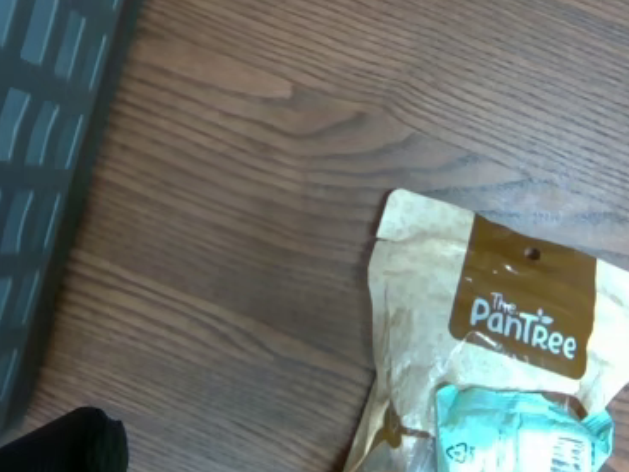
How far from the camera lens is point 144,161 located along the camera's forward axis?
0.996 feet

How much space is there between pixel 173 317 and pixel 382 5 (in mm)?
195

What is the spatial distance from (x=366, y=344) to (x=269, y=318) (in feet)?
0.17

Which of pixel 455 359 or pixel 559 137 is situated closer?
pixel 455 359

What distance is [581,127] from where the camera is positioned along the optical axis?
10.71 inches

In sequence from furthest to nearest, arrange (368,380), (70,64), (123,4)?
(368,380), (123,4), (70,64)

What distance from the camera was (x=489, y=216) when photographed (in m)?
0.28

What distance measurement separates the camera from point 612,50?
0.27 metres

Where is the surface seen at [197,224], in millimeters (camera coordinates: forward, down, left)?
(300, -6, 60)

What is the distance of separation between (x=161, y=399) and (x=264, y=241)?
0.10 metres

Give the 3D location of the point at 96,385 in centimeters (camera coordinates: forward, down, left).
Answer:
(31.0, 8.0, 11.5)

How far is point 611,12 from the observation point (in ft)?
0.88

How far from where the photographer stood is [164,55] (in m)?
0.30

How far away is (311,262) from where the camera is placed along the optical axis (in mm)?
292

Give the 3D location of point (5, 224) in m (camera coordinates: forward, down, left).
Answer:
(0.226, -0.004, 0.116)

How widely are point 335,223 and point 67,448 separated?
0.21m

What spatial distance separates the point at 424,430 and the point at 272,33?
20.9 centimetres

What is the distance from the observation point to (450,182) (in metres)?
0.28

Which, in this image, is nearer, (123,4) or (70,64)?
(70,64)

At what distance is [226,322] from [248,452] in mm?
70

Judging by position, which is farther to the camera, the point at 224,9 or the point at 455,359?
the point at 224,9

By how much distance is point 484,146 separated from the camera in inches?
10.99

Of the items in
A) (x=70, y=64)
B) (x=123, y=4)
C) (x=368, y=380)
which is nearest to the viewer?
(x=70, y=64)
